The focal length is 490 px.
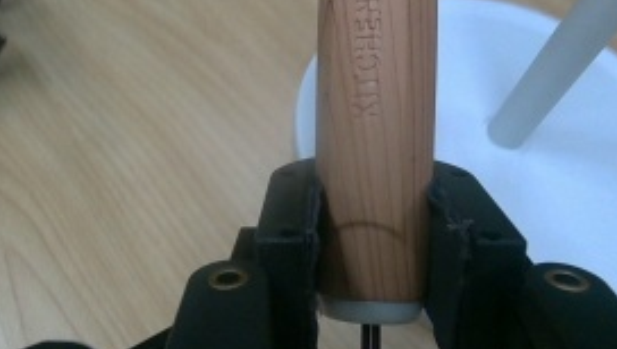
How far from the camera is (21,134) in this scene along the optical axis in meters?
0.230

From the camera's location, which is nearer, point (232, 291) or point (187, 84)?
point (232, 291)

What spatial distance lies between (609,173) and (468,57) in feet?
0.306

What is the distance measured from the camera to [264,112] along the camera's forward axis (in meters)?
0.252

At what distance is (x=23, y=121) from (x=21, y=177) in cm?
3.2

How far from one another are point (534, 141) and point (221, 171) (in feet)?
0.500

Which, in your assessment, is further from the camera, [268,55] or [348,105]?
[268,55]

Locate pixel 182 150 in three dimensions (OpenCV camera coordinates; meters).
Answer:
(-0.059, -0.011, 0.235)

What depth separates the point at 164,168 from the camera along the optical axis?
8.97 inches

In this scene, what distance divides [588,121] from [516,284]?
0.215 metres

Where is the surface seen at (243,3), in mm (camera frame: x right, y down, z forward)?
(-38, -102, 296)

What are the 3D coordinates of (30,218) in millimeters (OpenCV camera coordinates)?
(-116, 19, 208)

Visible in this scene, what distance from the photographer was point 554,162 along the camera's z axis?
23.4 cm

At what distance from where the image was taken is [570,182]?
0.748ft

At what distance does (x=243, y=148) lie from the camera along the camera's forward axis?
23.9cm

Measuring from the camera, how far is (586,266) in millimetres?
205

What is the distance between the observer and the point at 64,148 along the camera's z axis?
228 mm

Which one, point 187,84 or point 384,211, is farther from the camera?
point 187,84

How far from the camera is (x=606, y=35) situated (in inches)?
6.83

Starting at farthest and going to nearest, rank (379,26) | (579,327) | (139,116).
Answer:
(139,116), (379,26), (579,327)

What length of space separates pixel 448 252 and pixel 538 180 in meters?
0.169

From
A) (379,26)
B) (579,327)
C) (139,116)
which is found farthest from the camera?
(139,116)
